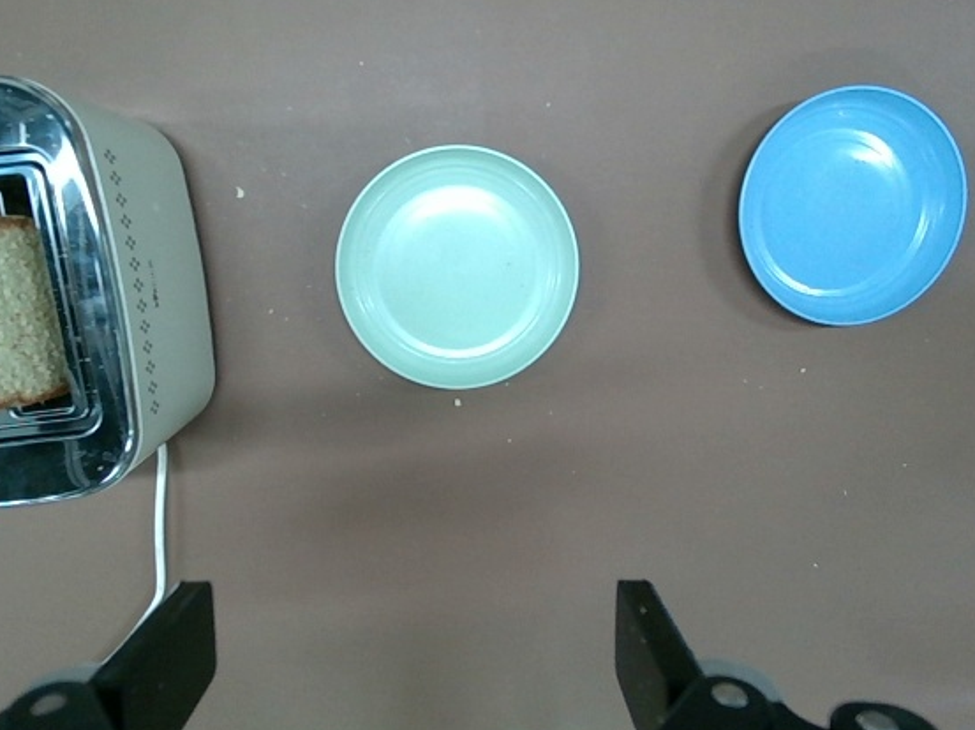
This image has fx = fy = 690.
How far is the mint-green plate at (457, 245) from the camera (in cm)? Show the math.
True size ≈ 20.0 cm
Edge pixels: (457, 147), (457, 388)
Apparent size = 388 - 147 = 241 px
Distance from the camera = focal length · true size / apparent size = 690 · 20.0 / 241 = 57.3 cm
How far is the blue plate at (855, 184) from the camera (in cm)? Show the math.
True size ≈ 19.9 cm
Edge pixels: (852, 87), (852, 323)
Apparent size = 323 - 87 = 236 px
Distance from the camera = focal length · true size / apparent size = 690 · 19.9 / 236 = 58.2 cm
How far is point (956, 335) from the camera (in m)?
0.619
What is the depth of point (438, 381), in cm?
58.3
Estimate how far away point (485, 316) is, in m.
0.586
